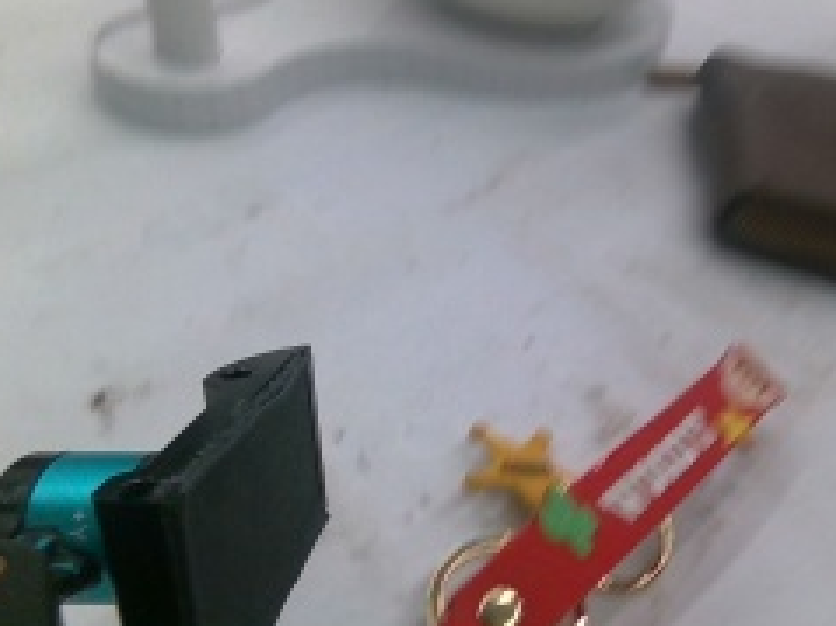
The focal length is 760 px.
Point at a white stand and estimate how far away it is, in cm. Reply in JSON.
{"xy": [201, 61], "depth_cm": 26.6}
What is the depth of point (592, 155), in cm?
33.0
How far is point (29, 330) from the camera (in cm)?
18.8
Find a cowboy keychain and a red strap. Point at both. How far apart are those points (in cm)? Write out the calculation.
Cowboy keychain: pixel (508, 617), depth ≈ 15.5 cm
Red strap: pixel (596, 515), depth ≈ 17.7 cm
Offset in the image plane ≈ 2.6 cm
Depth offset = 17.7 − 15.5 = 2.2 cm
Total distance = √(offset in the image plane² + depth offset²) = √(2.6² + 2.2²) = 3.4 cm
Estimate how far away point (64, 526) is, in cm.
7.5
